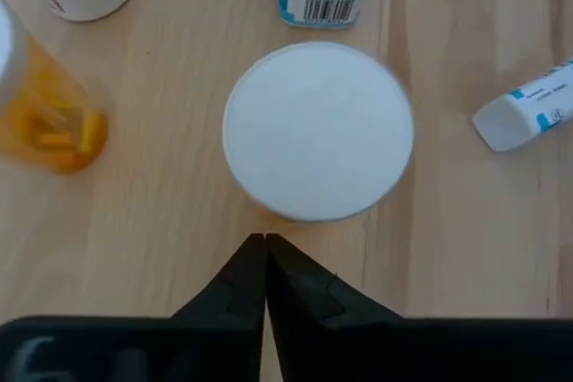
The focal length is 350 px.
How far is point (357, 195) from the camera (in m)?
0.08
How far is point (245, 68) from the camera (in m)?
0.15
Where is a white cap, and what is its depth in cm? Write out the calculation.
Location: (318, 129)
Endpoints: (223, 131), (412, 131)
Size in the image = 412 - 223 = 189 px
Physical size ≈ 4.3 cm
Distance from the camera = focal length · physical size / size in the image = 350 · 4.3 / 189 = 8.0 cm
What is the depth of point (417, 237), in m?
0.28
